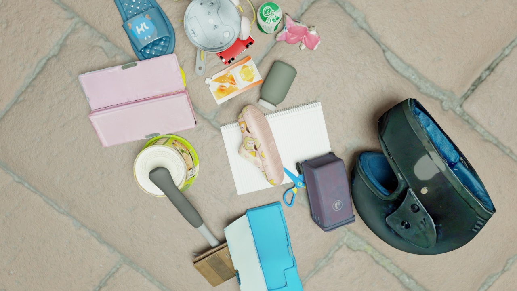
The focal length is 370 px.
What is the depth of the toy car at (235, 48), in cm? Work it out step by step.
Endpoints: (221, 60), (252, 37)
Physical size: about 8.9 cm
Apparent size = sqrt((252 - 221)^2 + (60 - 37)^2) = 39 px
Distance from the camera = focal length * physical size / apparent size = 370 * 8.9 / 39 = 84.4 cm
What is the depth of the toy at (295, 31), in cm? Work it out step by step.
Endpoints: (281, 29), (319, 43)
Physical size: about 9.3 cm
Apparent size = sqrt((319 - 281)^2 + (43 - 29)^2) = 40 px
Distance from the camera = focal length * physical size / apparent size = 370 * 9.3 / 40 = 86.0 cm
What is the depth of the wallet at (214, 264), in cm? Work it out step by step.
Endpoints: (193, 266), (228, 249)
Physical size: about 9.5 cm
Apparent size = sqrt((228 - 193)^2 + (266 - 249)^2) = 39 px
Distance from the camera = focal length * physical size / apparent size = 370 * 9.5 / 39 = 90.1 cm
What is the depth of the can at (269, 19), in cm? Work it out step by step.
Endpoints: (269, 1), (269, 33)
Physical size: about 7.0 cm
Apparent size = 33 - 1 = 32 px
Distance from the camera = focal length * physical size / apparent size = 370 * 7.0 / 32 = 80.9 cm
